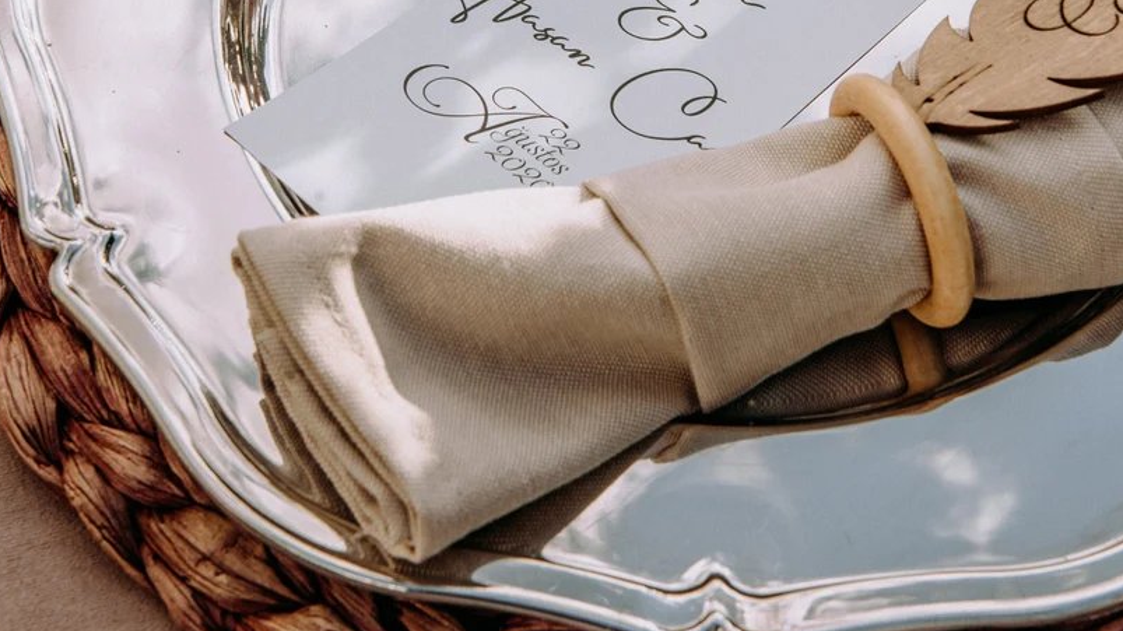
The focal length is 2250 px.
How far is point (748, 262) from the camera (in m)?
0.396
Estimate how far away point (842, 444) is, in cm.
40.6
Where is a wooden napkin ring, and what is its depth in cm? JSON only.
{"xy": [920, 189], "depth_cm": 40.2}
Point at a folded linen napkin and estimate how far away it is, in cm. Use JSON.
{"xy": [809, 244], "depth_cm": 39.9}
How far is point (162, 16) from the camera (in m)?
0.461
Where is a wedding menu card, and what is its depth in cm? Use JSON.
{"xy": [637, 14], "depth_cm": 46.4}
